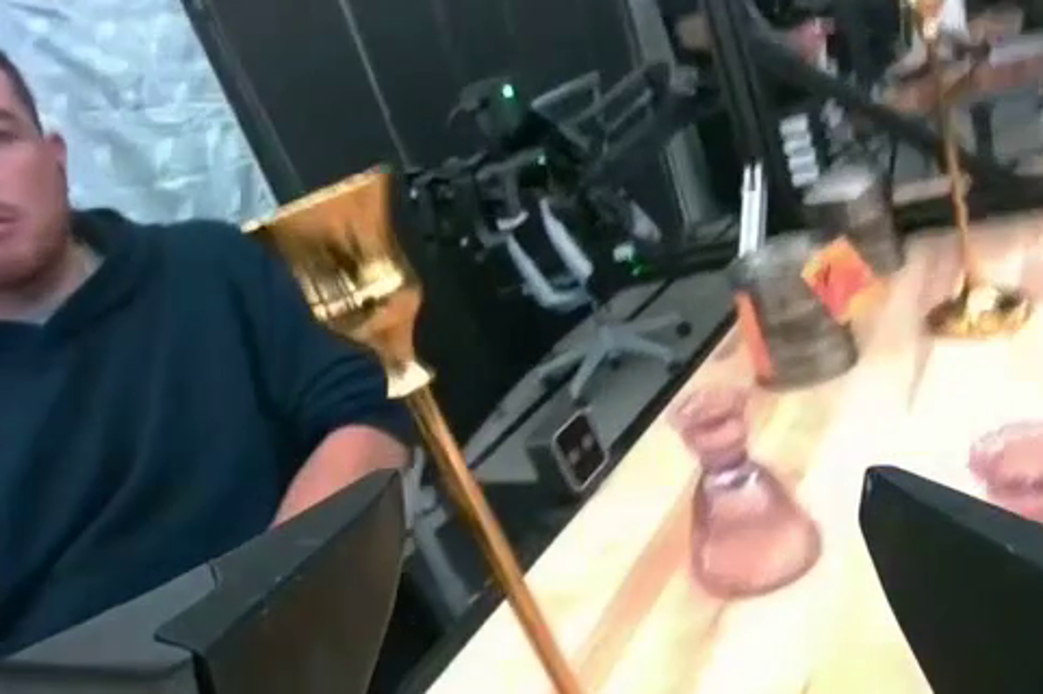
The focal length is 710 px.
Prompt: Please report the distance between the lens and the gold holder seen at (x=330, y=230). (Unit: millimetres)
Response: 134 mm

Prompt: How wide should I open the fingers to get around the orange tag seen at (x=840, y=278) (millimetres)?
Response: 36 mm

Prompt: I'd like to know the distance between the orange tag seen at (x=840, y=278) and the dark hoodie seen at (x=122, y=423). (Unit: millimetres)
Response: 660 mm

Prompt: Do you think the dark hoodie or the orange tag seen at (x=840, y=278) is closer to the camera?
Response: the orange tag

